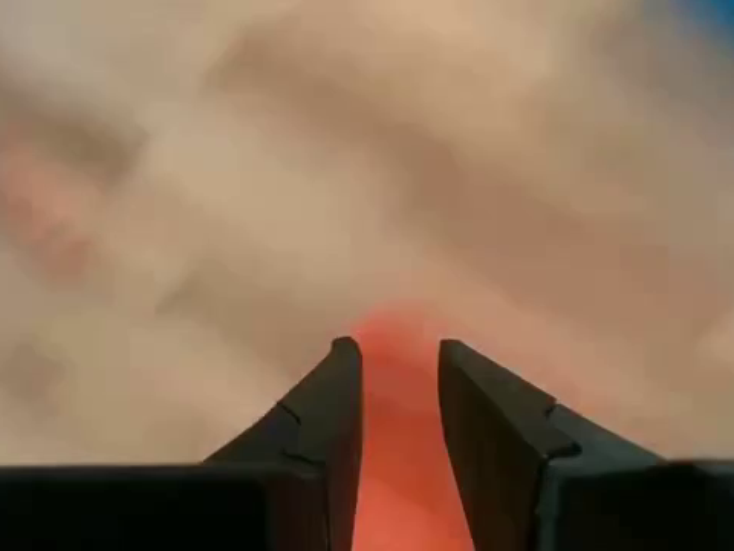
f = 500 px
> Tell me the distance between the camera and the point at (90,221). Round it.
About 11 inches.
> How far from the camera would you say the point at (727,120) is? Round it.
About 9 inches.
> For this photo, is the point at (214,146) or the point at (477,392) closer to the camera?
The point at (477,392).
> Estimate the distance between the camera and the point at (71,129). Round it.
About 11 inches.
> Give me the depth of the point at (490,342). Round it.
About 10 inches.
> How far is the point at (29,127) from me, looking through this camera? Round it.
About 11 inches.
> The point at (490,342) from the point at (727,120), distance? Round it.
About 6 inches.
